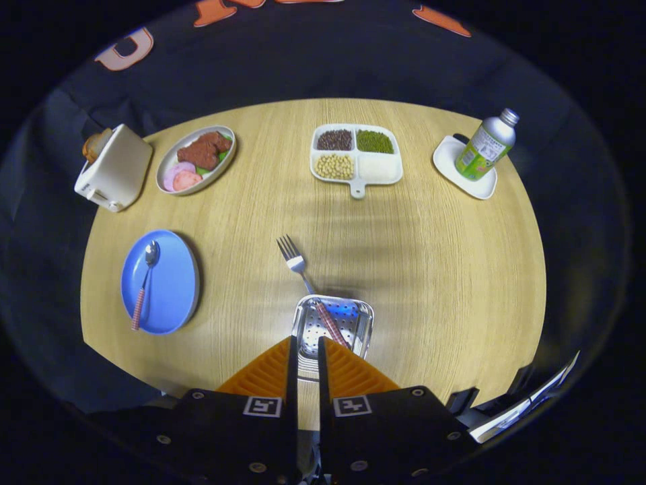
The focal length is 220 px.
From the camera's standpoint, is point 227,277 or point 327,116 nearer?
point 227,277

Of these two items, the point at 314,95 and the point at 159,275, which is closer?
the point at 159,275

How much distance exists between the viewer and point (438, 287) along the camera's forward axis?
27.3 centimetres

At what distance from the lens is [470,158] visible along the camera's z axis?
0.27m

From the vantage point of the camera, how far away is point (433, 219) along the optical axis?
0.31 meters

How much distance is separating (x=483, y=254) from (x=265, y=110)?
0.57m

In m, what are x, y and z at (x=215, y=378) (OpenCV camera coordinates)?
(-0.170, 0.251, 0.259)

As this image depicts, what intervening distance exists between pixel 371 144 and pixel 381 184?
0.10 metres

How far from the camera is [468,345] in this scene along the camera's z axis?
23.8cm

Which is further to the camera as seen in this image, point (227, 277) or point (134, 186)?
point (134, 186)

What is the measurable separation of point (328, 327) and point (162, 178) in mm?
472

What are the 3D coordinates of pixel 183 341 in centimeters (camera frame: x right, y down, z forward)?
(-23.4, 19.1, 28.2)

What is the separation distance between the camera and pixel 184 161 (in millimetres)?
373

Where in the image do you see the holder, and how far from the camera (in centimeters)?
(352, 325), 25.9 centimeters

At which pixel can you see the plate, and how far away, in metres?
[173,283], 0.305 metres

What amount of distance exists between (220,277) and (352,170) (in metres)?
0.28

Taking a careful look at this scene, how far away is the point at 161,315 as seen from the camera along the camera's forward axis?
287mm

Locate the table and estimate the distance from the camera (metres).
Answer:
(409, 269), 0.287 metres

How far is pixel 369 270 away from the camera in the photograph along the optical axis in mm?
293

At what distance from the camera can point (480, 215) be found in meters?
0.30
